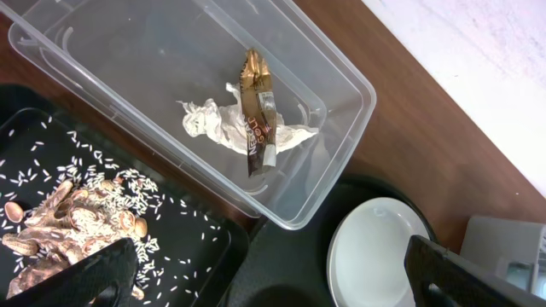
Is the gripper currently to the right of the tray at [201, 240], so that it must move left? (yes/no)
Yes
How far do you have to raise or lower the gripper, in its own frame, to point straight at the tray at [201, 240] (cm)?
Down: 15.2 centimetres
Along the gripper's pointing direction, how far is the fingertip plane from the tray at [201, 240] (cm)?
16.6 centimetres
